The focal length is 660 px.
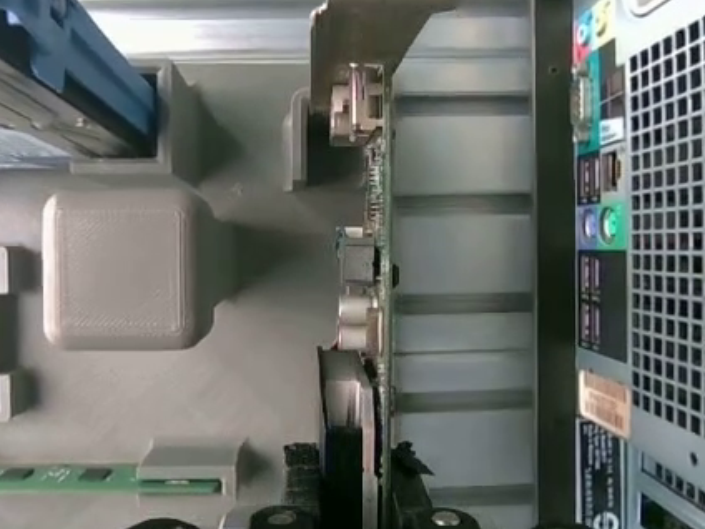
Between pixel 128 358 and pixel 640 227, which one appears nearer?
pixel 640 227

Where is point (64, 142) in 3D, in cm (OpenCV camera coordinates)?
(-8.5, -3.6, 18.8)

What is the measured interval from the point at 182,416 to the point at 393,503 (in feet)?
0.47

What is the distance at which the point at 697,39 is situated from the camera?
181 mm

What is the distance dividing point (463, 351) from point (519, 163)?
0.08m

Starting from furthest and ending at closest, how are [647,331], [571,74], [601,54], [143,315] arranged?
[571,74]
[601,54]
[647,331]
[143,315]

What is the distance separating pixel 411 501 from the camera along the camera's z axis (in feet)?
0.41

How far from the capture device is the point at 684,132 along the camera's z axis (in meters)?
0.19

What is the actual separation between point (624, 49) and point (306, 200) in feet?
0.40

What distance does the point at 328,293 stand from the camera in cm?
25.8

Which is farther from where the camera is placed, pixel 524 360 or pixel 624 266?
pixel 524 360

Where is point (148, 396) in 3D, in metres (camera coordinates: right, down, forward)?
(-0.080, 0.052, 0.252)

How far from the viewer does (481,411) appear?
0.27 meters

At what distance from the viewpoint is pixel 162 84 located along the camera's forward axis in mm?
212

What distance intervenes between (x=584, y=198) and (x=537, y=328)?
52 mm

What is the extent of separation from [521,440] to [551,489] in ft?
0.07

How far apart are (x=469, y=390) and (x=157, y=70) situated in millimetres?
170

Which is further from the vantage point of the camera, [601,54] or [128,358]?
[128,358]

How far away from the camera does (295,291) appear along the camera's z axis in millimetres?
256

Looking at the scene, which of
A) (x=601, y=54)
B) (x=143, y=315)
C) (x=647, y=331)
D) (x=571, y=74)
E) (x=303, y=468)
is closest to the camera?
(x=143, y=315)

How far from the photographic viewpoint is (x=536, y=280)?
0.25m

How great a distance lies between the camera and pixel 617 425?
0.22 meters

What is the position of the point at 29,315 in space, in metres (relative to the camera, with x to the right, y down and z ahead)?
(-0.125, 0.020, 0.247)
